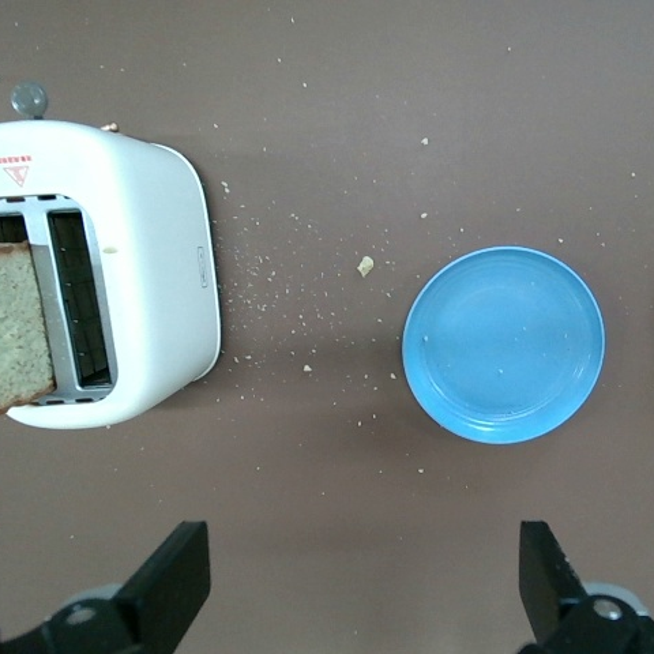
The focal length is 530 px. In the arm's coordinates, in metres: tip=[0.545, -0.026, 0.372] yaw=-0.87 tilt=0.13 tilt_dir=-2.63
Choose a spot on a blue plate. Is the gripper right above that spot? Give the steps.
Blue plate: at (502, 348)
Spot straight below the gripper: (398, 312)
Offset right in the picture: about 0.104 m
Offset up in the picture: about -0.038 m
Picture right, in the arm's axes = (cos(yaw), sin(yaw)) = (cos(-0.87), sin(-0.87)) = (0.645, -0.764)
Picture up, in the arm's axes = (-sin(yaw), cos(yaw)) = (0.764, 0.645)
Move = offset right * picture right + offset up * picture up = 0.104 * (0.645, -0.764) + (-0.038) * (0.764, 0.645) = (0.038, -0.104) m
Target = tip + move = (0.545, -0.026) + (0.038, -0.104) = (0.583, -0.130) m
Length of the move = sqrt(0.038^2 + (-0.104)^2) = 0.111 m
Lined up (within 0.02 m)? 0.111 >= 0.02, so no
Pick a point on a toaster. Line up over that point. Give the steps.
Toaster: at (109, 210)
Spot straight below the gripper: (398, 312)
Offset right in the picture: about -0.192 m
Offset up in the picture: about 0.104 m
Picture right, in the arm's axes = (cos(yaw), sin(yaw)) = (cos(-0.87), sin(-0.87)) = (0.645, -0.764)
Picture up, in the arm's axes = (-sin(yaw), cos(yaw)) = (0.764, 0.645)
Move = offset right * picture right + offset up * picture up = -0.192 * (0.645, -0.764) + 0.104 * (0.764, 0.645) = (-0.044, 0.214) m
Target = tip + move = (0.545, -0.026) + (-0.044, 0.214) = (0.501, 0.188) m
Length of the move = sqrt((-0.044)^2 + 0.214^2) = 0.218 m
Already lined up (within 0.02 m)? 0.218 >= 0.02, so no
